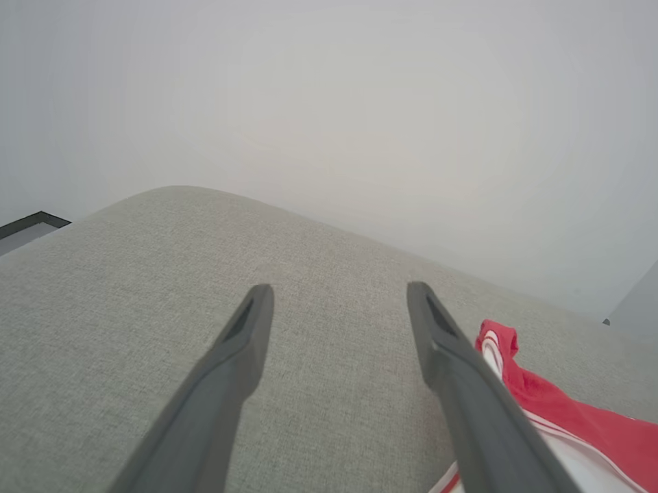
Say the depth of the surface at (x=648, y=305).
25.9 in.

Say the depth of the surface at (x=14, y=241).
34.2 in.

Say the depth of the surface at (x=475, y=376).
2.7 in.

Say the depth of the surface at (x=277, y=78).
24.5 in.

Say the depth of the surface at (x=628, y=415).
11.1 in.

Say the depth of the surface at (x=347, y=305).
12.6 in.

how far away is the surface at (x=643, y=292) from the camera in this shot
25.5 in.

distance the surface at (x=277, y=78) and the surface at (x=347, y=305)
19.4 in.

